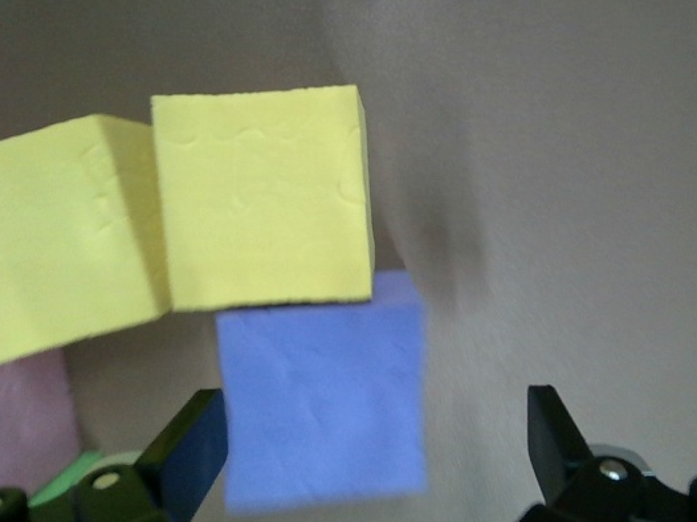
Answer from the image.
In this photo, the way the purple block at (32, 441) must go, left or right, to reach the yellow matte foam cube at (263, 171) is right.
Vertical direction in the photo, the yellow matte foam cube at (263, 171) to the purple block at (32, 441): down.
